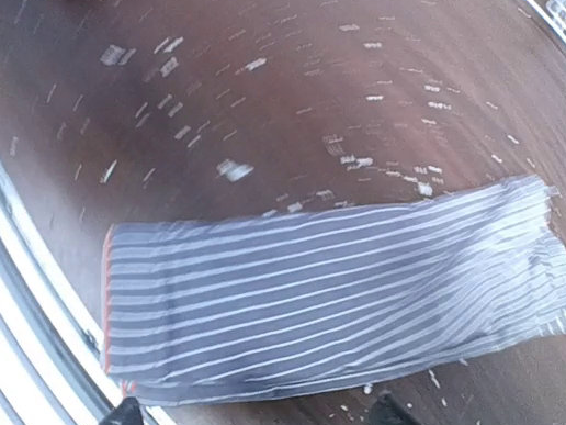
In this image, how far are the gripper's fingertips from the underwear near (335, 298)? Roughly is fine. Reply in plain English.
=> Straight-line range from the fingertips to the underwear near (335, 298): 10 cm.
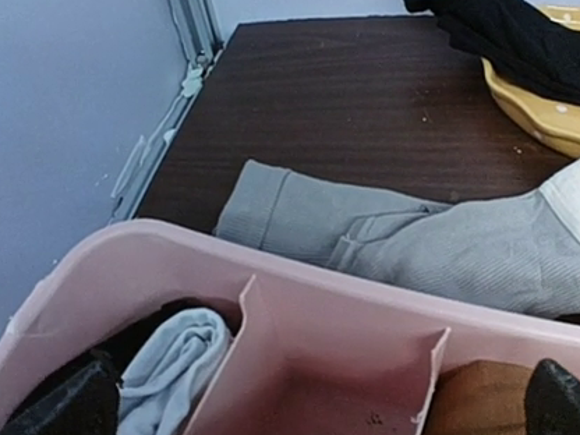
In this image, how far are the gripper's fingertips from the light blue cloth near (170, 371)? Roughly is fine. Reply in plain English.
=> Straight-line range from the fingertips to the light blue cloth near (170, 371): 6 cm.
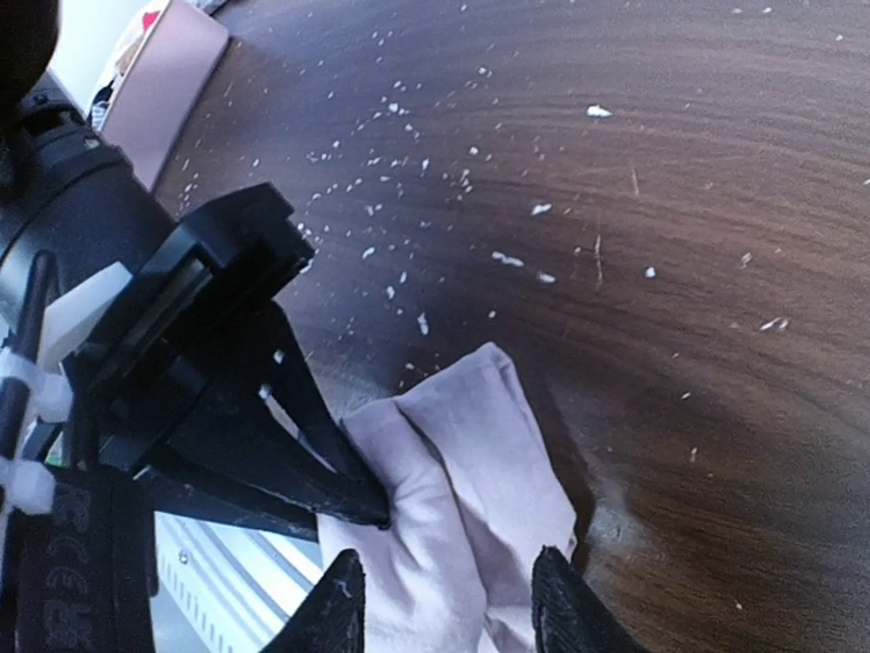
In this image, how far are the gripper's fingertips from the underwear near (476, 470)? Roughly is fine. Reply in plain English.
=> Straight-line range from the fingertips to the underwear near (476, 470): 5 cm.
